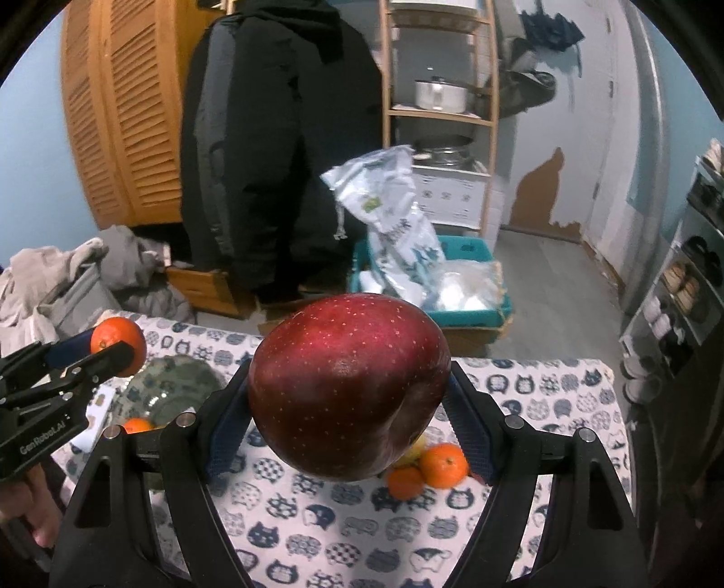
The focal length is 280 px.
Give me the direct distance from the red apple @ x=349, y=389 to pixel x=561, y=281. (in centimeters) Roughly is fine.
It's about 148 centimeters.

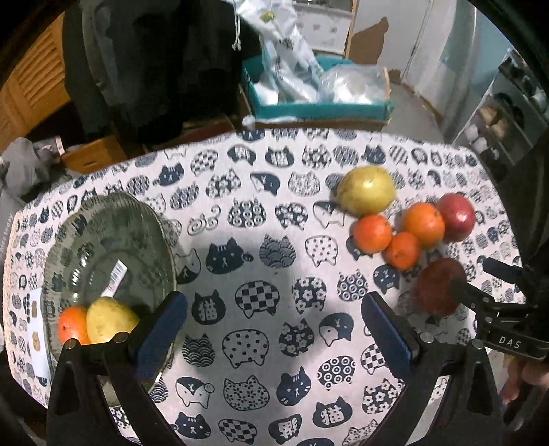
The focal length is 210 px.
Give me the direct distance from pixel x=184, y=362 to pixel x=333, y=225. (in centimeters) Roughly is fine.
It's about 22 centimeters.

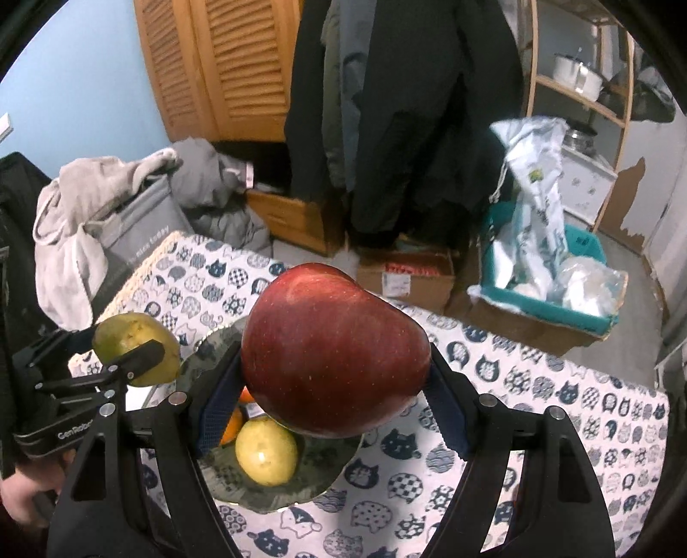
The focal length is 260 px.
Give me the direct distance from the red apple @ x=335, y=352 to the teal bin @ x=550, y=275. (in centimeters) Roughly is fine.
It's about 54 centimeters.

